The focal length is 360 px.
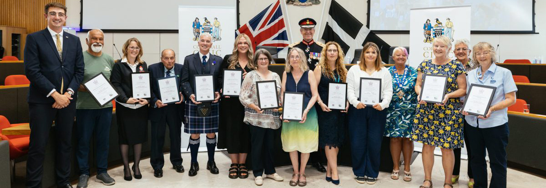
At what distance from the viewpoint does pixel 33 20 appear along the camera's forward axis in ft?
36.0

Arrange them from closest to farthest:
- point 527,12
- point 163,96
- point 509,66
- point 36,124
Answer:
point 36,124
point 163,96
point 509,66
point 527,12

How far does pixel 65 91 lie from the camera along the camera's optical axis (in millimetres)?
3355

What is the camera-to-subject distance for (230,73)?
153 inches

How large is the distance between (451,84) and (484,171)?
2.97 feet

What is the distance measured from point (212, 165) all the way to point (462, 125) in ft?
9.00

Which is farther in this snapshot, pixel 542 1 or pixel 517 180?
pixel 542 1

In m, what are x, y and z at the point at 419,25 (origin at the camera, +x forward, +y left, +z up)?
(5.93, -2.39, 1.12)

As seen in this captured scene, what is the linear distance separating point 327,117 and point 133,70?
2132 mm

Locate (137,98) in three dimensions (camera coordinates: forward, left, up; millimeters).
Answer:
(3797, 1416, -50)

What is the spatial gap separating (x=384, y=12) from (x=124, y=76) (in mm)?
7666

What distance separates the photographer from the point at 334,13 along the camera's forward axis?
9203mm

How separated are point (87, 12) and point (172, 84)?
24.2 feet

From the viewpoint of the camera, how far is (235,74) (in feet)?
12.8

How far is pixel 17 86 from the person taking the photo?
4699 millimetres

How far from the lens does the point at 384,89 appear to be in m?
3.80

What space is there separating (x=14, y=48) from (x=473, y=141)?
12622 mm

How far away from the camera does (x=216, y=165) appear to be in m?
4.64

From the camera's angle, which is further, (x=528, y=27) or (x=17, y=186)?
(x=528, y=27)

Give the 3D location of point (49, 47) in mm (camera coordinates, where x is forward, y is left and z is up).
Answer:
(3271, 2009, 419)

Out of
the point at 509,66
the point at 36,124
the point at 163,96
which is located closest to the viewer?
the point at 36,124

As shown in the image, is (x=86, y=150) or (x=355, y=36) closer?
(x=86, y=150)

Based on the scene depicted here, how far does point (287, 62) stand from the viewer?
3832 millimetres
